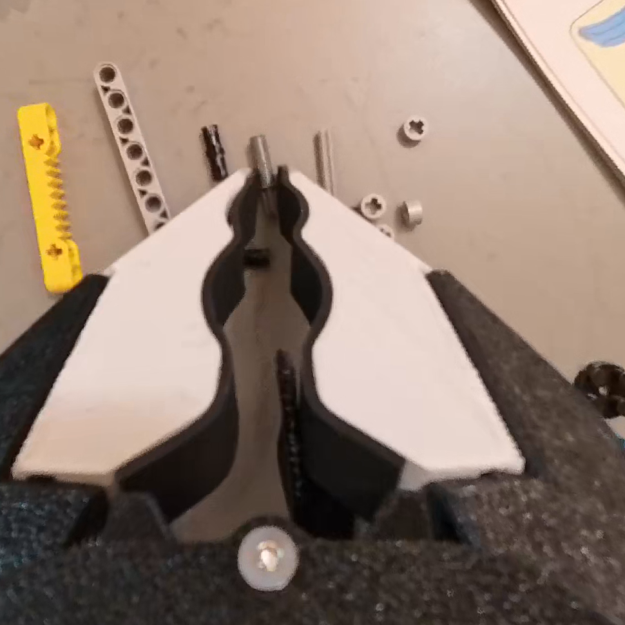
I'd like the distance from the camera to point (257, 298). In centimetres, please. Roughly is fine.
About 16 centimetres
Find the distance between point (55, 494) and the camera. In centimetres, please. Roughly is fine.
About 6 centimetres
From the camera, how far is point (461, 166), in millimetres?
About 155 millimetres
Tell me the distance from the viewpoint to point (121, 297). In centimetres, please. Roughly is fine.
About 9 centimetres
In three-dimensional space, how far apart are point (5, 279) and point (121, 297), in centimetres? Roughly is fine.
About 9 centimetres
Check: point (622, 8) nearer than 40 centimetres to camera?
Yep
